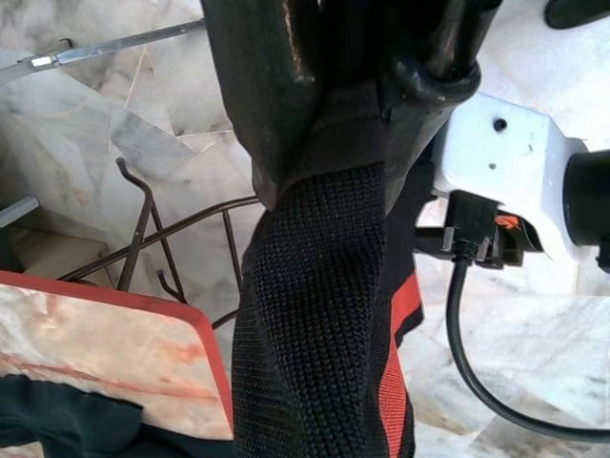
> How far away from the viewer does the spot at pixel [527, 21] sit?
[A] 155.3 inches
[B] 87.8 inches
[C] 28.0 inches
[D] 49.6 inches
C
> How far away from the viewer does the spot at pixel [224, 413] sit?
[A] 13.7 inches
[B] 29.5 inches
[C] 43.2 inches
[D] 20.1 inches
D
> How far away from the viewer does the spot at pixel [162, 425] sit?
[A] 22.5 inches
[B] 41.3 inches
A
> How far away from the viewer does the spot at pixel [39, 302] sit?
[A] 35.4 inches
[B] 18.8 inches
B
